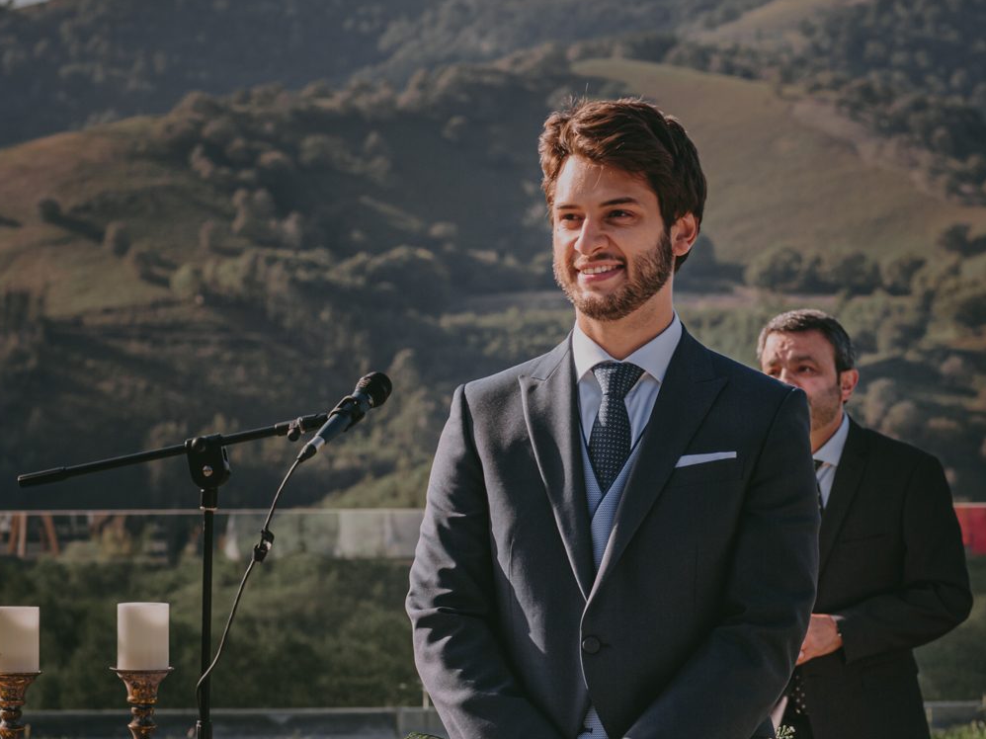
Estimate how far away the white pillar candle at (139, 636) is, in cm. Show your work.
Edges: (143, 601), (143, 670)
Real size ≈ 13.3 cm
Size in the image = 670 - 601 = 69 px
Focal length ≈ 1660 px
Depth = focal length * real size / size in the image = 1660 * 13.3 / 69 = 320.0 cm
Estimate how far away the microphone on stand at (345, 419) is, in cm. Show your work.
Edges: (385, 374), (308, 459)
Real size ≈ 23.4 cm
Size in the image = sqrt((385 - 308)^2 + (459 - 374)^2) = 115 px
Depth = focal length * real size / size in the image = 1660 * 23.4 / 115 = 337.8 cm
